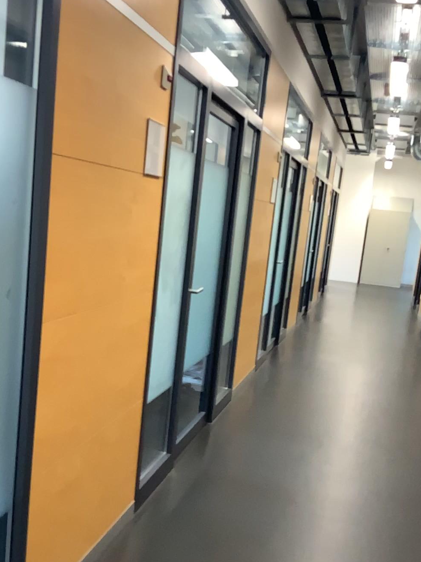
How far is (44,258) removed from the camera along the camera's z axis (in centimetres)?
202

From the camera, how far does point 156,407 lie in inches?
133

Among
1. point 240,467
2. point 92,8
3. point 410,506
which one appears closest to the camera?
point 92,8

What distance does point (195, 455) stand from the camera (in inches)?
157

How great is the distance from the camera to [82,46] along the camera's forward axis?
6.97 feet

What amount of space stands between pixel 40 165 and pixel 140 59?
835 mm

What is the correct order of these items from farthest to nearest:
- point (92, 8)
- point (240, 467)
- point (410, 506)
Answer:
point (240, 467) → point (410, 506) → point (92, 8)

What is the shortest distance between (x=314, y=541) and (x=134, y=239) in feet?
5.27

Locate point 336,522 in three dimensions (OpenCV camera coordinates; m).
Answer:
(0.62, 1.19, 3.29)

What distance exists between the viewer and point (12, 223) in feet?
6.24

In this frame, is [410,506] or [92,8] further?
[410,506]

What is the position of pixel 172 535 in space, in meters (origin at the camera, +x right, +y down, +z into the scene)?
(-0.17, 1.14, 2.99)

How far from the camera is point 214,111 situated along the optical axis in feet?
13.4

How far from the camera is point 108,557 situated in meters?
2.74

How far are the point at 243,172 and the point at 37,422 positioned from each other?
120 inches

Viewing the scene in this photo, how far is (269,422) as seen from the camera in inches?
185

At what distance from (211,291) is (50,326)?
7.38 ft

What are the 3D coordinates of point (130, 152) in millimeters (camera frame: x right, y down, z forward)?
(-301, -483, 2605)

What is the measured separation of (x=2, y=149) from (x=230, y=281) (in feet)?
9.88

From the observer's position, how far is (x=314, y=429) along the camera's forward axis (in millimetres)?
4657

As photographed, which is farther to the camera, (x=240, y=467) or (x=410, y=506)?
(x=240, y=467)

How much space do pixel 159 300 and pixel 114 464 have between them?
2.81 feet
